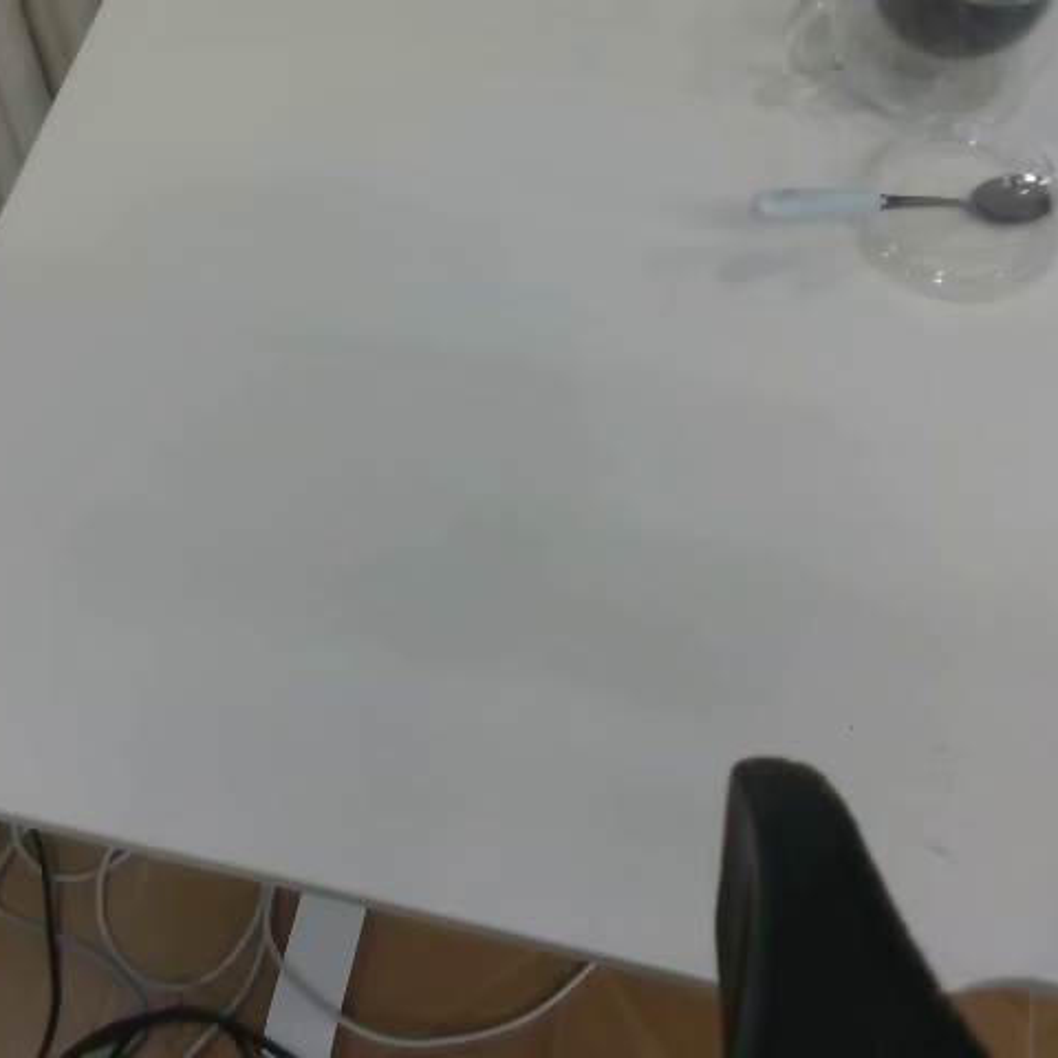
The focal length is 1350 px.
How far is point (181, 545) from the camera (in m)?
0.522
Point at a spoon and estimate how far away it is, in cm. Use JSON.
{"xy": [1019, 197], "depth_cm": 57.7}
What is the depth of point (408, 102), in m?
0.613
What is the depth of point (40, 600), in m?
0.514
